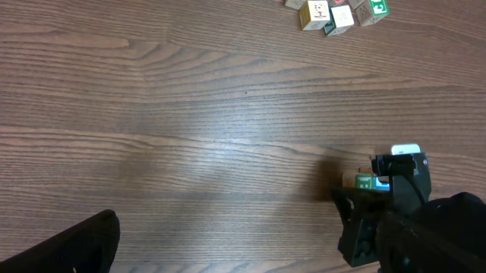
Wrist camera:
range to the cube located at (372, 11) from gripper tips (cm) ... 40
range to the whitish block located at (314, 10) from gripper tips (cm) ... 34
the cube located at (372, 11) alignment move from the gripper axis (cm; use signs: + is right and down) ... [19, -8]
